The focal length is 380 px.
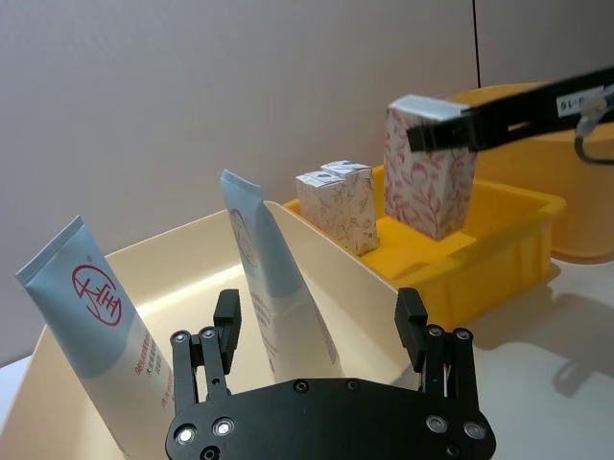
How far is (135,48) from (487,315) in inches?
16.74

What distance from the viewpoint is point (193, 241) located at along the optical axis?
0.464m

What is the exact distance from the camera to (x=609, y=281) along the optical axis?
1.020ft

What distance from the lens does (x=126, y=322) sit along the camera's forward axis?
0.713ft

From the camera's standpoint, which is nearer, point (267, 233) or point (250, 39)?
point (267, 233)

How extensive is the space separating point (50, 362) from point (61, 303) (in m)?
0.168

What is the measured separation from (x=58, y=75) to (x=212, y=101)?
0.498 feet

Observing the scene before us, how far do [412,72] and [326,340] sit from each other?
0.426 metres

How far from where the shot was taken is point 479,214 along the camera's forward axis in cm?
39.2

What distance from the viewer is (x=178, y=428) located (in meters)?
0.112

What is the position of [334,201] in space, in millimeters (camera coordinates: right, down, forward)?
(29, -31, 396)

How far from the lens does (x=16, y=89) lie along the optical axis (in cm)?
36.0

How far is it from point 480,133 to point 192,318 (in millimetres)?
340

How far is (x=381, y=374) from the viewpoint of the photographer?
0.934 ft

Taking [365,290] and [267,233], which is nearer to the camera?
[267,233]

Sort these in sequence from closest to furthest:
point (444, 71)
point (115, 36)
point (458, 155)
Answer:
1. point (458, 155)
2. point (115, 36)
3. point (444, 71)

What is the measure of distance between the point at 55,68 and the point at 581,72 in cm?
77.6

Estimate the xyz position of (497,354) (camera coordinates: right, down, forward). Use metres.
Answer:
(0.141, 0.090, 0.275)

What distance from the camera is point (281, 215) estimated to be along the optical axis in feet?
1.459

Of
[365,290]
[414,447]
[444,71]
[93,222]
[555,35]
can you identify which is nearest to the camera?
[414,447]

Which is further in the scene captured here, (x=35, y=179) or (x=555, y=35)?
(x=555, y=35)

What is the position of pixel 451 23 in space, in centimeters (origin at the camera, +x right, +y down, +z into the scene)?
(20.2, -29.0, 52.0)

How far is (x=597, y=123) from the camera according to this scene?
0.175 metres
